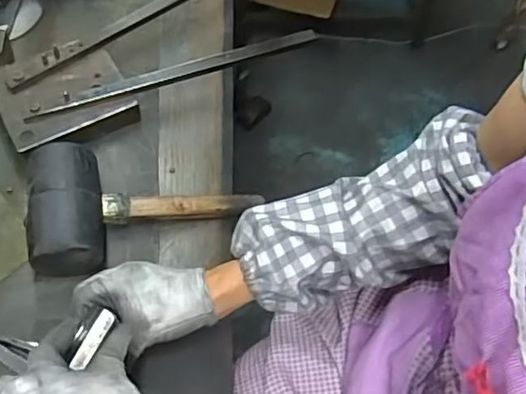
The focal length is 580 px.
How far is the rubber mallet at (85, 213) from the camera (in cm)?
55.0
